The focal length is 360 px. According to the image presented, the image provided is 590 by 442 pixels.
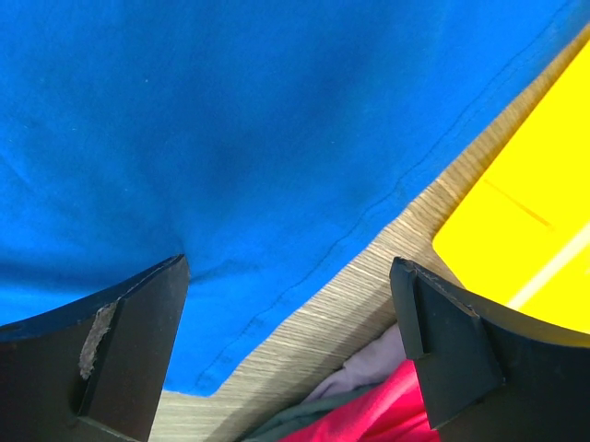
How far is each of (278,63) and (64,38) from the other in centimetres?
6.2

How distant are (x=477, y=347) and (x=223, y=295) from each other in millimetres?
122

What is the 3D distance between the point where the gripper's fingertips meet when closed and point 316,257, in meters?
0.035

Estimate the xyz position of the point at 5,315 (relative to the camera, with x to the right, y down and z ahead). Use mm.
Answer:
(-116, 38, 142)

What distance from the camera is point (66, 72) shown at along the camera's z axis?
0.102 m

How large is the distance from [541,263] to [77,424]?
0.550 ft

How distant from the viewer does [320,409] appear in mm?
255

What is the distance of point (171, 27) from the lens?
10.4 centimetres

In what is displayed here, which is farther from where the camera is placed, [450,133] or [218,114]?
[450,133]

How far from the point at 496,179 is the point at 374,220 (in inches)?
2.57

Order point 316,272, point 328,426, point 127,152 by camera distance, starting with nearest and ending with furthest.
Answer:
1. point 127,152
2. point 316,272
3. point 328,426

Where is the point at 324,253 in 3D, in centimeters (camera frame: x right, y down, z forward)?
(1.4, 1.7, 18.2)

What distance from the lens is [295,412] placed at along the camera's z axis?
0.266 m

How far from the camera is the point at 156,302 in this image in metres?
0.115

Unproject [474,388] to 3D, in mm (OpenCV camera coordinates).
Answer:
(42, 39, 84)

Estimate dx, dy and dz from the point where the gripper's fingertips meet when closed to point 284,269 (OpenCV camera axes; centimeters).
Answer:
(-0.3, 0.6, 3.0)

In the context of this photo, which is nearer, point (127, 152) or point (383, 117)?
point (127, 152)

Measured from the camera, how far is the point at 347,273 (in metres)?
0.205

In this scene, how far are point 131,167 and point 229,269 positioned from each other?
6.5 centimetres

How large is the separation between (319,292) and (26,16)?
170 mm

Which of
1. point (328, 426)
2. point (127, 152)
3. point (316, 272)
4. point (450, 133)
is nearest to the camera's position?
point (127, 152)

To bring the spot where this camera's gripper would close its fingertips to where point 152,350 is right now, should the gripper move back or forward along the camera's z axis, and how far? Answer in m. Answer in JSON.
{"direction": "back", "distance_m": 0.037}

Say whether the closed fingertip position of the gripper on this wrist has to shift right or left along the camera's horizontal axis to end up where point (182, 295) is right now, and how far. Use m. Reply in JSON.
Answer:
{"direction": "left", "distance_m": 0.042}

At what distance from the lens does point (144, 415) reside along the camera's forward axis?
108mm

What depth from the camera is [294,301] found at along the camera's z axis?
197 millimetres

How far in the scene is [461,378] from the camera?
0.091 m

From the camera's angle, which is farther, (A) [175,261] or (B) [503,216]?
(B) [503,216]
